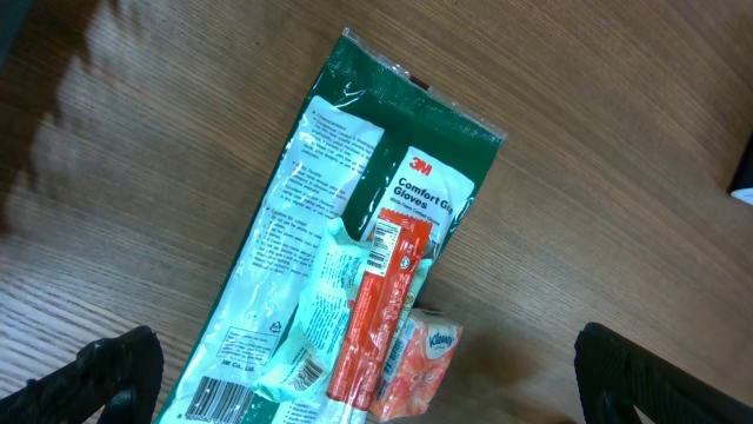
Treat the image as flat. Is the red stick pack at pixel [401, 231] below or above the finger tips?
above
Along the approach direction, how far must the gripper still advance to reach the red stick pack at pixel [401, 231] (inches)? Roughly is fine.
approx. 5 inches
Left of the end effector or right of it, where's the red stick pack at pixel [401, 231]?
right
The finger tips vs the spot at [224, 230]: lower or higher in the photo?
lower
